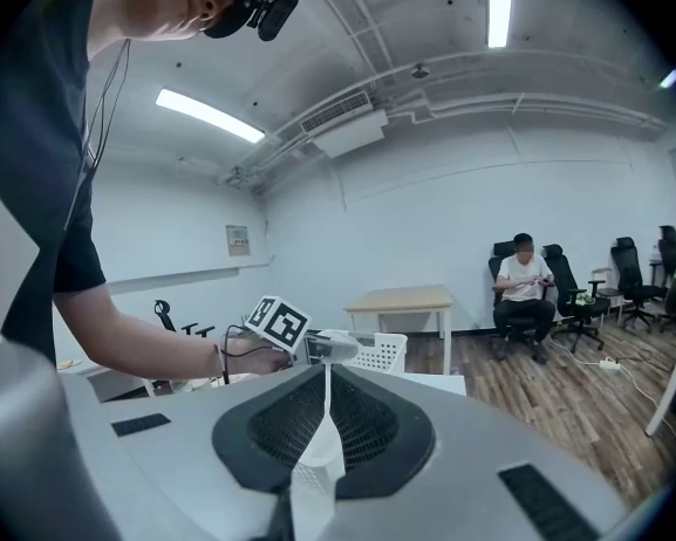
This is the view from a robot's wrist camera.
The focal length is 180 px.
**Question:** How far away from the viewer does the spot near (x=332, y=346) sit? Answer in centimetres.
**Answer:** 29 centimetres

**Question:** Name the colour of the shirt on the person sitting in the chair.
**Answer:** The seated person's shirt is white.

**Question:** How much distance separates the camera from the basket near (x=387, y=353)? Answer in centimetres.
**Answer:** 43 centimetres

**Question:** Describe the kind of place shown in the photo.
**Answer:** An office-like room with wood-look flooring

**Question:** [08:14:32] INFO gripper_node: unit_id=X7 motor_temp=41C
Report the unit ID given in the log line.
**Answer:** X7

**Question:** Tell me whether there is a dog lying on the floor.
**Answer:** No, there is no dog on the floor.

